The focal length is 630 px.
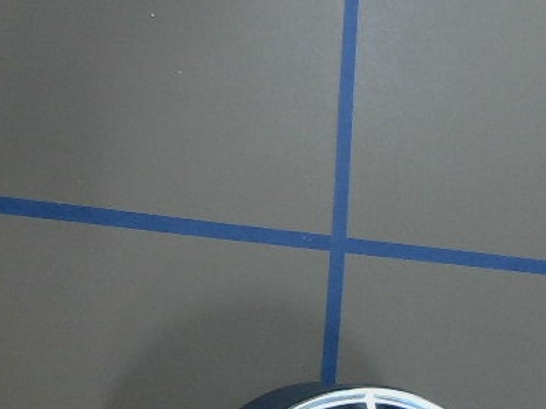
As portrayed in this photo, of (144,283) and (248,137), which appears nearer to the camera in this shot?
(144,283)

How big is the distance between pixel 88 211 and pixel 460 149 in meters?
0.241

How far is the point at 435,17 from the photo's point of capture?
0.437 m

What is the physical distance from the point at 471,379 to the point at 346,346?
0.281ft

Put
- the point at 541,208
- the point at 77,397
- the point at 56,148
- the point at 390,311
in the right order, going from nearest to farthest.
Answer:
the point at 77,397, the point at 56,148, the point at 390,311, the point at 541,208

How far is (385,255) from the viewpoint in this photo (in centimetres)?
39.9

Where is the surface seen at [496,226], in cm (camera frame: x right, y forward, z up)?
(14.9, 41.9, -1.5)

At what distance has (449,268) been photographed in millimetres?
407

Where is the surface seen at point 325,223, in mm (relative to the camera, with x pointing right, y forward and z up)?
(32, 395, -12)

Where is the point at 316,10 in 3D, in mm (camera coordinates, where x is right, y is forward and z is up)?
(29, 419, 126)

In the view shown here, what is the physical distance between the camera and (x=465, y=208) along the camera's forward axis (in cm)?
41.7

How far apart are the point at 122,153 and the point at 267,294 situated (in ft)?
0.391

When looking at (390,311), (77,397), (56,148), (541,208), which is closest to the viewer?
(77,397)

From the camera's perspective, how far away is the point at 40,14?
1.251 feet

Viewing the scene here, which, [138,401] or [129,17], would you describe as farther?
[129,17]

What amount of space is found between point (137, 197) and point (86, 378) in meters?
0.106

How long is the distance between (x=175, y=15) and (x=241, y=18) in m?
0.041

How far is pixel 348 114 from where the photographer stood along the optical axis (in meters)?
0.411

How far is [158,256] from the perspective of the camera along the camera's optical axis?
14.57 inches

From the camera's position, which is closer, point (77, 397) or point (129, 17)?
point (77, 397)

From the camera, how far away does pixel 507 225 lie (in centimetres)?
42.1

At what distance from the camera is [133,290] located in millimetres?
364

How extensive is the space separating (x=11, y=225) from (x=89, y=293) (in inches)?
2.25
